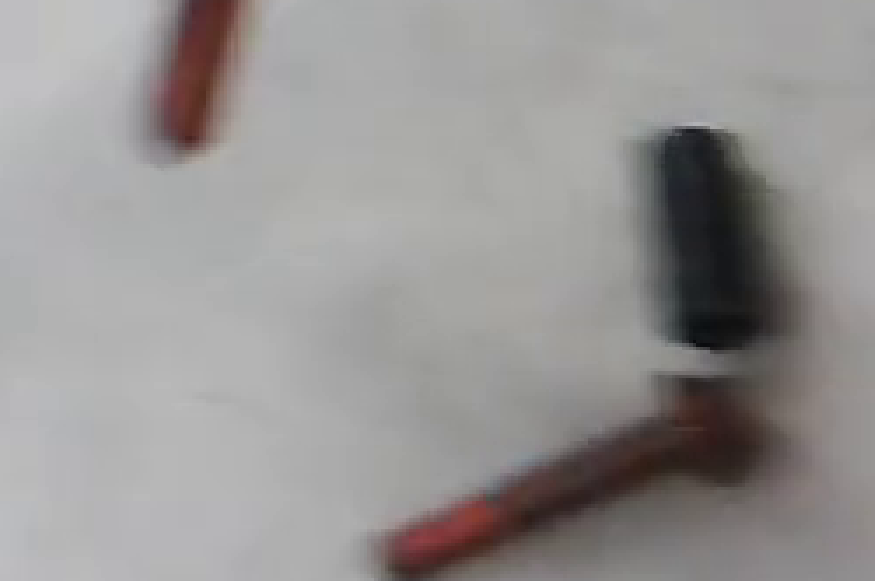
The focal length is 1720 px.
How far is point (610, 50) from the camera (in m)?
0.335
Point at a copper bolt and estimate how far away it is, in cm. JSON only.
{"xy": [708, 432], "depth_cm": 29.7}
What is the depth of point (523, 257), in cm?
33.2
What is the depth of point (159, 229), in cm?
38.2
